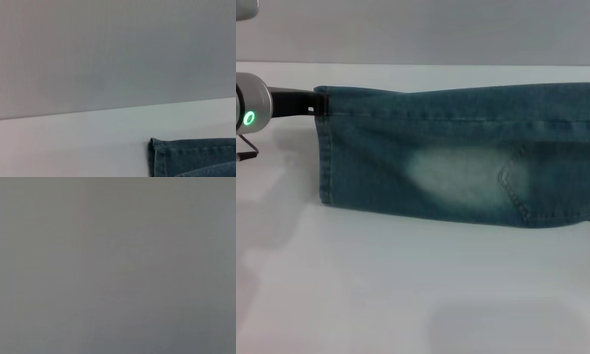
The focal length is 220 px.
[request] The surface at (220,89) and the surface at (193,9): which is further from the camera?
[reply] The surface at (220,89)
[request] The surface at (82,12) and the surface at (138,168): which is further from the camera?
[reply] The surface at (138,168)
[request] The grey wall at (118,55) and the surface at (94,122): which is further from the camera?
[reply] The surface at (94,122)
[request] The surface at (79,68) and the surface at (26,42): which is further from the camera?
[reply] The surface at (79,68)
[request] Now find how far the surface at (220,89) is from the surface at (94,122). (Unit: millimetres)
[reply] 271mm
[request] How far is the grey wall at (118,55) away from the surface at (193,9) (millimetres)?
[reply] 124mm
